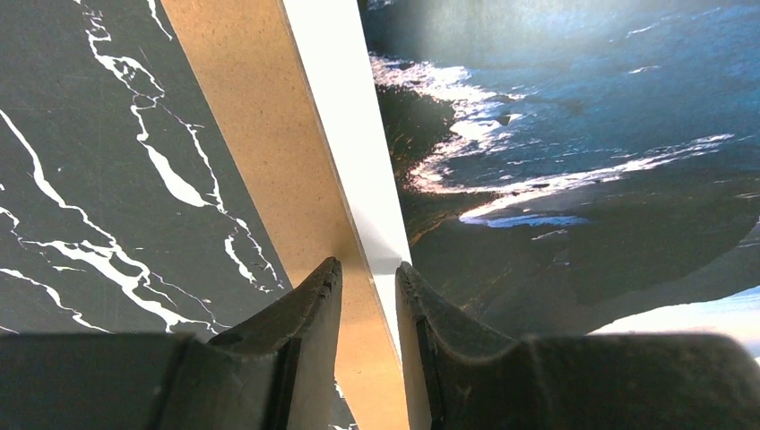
How far is the plain brown backing board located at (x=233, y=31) from where the fingertips are?
9.0 cm
